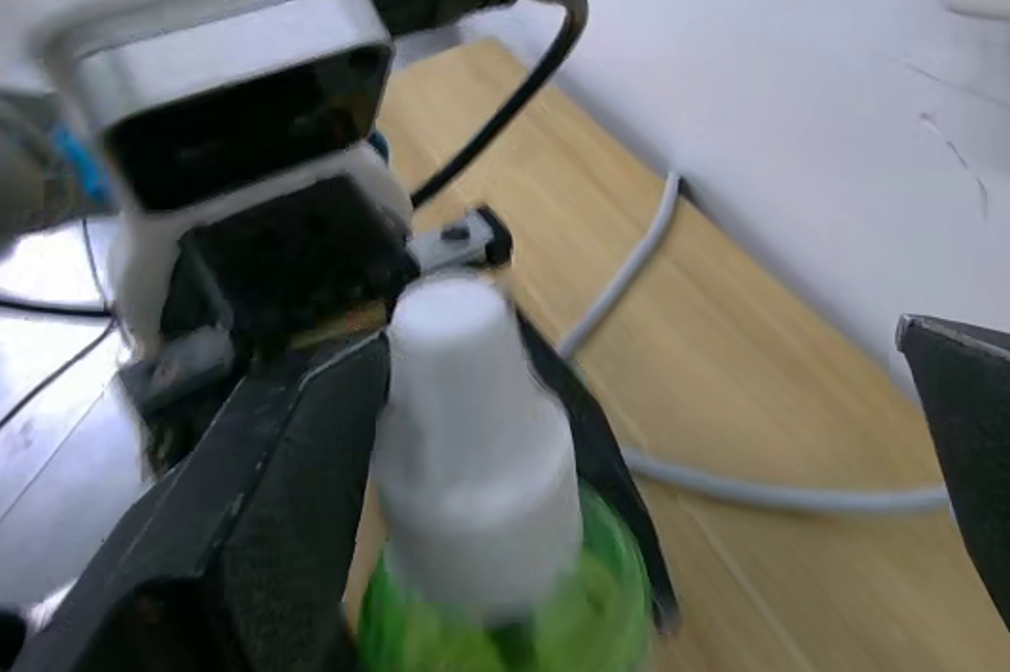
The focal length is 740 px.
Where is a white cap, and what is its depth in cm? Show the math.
Location: (476, 478)
Opposite edges: (450, 278), (492, 621)
Apparent size = √((492 − 450)² + (621 − 278)²) = 346 px
Actual size ≈ 4.7 cm
Distance = focal length × actual size ÷ apparent size = 740 × 4.7 ÷ 346 = 10.1 cm
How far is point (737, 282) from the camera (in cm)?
32.3
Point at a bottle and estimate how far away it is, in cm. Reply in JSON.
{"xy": [505, 610], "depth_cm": 10.0}
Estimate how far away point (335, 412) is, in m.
0.079
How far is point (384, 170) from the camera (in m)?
0.151
